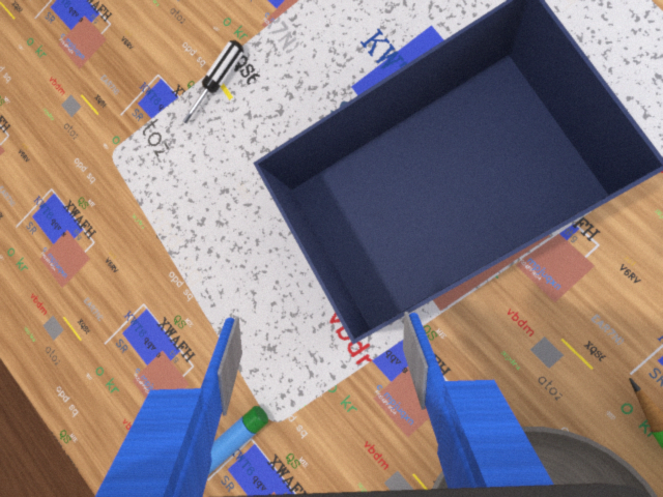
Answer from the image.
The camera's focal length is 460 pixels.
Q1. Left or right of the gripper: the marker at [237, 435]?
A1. Left.

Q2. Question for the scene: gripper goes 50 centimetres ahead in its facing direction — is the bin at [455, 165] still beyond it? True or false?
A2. False.

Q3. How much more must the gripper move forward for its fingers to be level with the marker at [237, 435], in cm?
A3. 13.5 centimetres.

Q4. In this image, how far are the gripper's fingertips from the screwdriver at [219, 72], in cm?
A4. 30.7 centimetres.

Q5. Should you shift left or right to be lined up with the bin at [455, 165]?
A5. Right.

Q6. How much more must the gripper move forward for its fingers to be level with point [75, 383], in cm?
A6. 19.9 centimetres.

